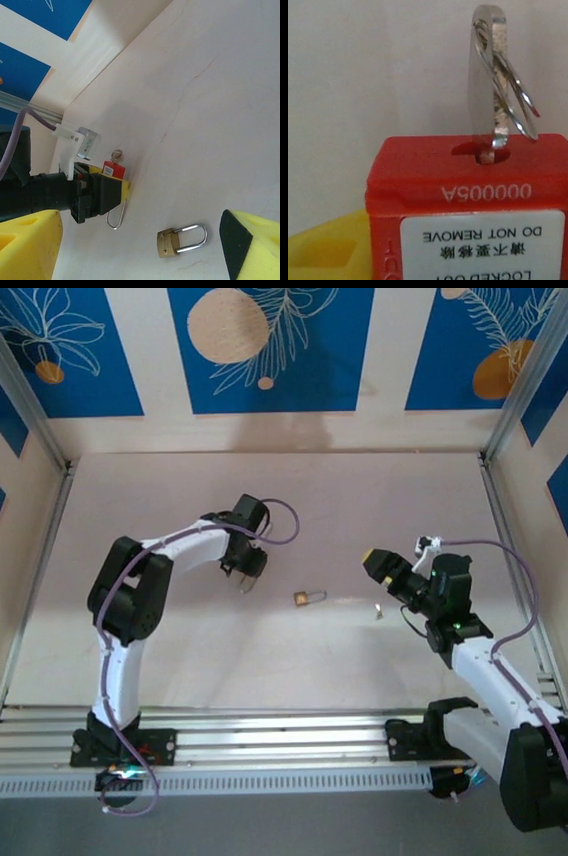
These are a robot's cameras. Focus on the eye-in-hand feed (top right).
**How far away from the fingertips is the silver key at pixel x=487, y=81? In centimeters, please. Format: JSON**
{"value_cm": 4.6}

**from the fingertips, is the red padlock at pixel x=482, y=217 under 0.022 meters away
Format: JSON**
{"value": false}

